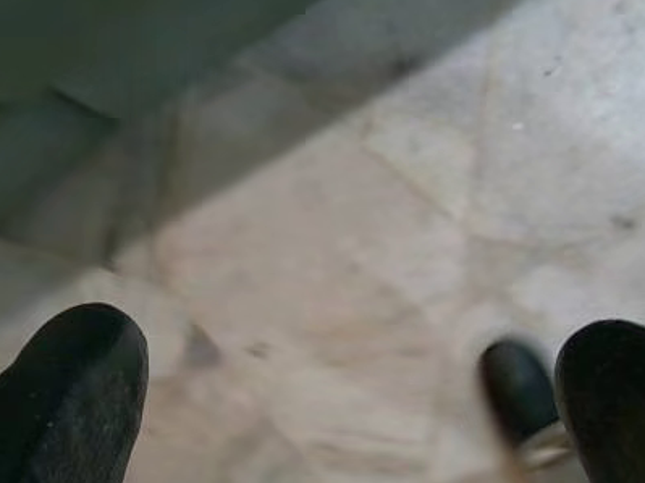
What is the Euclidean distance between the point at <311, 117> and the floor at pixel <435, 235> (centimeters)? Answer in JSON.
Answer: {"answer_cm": 18.7}
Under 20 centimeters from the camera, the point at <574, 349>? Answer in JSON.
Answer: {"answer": true}
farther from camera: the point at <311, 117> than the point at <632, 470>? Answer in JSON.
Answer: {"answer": true}
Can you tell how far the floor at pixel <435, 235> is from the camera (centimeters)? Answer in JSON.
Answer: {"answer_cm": 69.1}
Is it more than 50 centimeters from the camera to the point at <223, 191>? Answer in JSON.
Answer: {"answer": true}
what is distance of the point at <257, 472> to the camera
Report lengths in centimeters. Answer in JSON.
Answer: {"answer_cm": 71.6}
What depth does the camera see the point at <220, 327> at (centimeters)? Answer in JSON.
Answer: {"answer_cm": 73.5}
